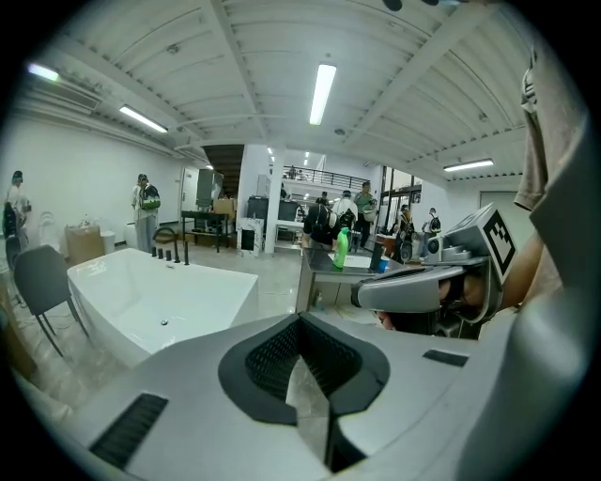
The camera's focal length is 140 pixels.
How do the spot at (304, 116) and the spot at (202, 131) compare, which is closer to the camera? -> the spot at (304, 116)
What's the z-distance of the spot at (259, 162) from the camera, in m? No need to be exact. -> approx. 4.1 m
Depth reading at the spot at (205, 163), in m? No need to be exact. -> approx. 4.3 m
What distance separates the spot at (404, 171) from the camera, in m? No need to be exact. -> approx. 3.2 m
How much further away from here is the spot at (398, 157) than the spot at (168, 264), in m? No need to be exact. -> approx. 2.0 m
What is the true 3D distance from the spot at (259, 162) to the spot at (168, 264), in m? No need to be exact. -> approx. 4.3 m
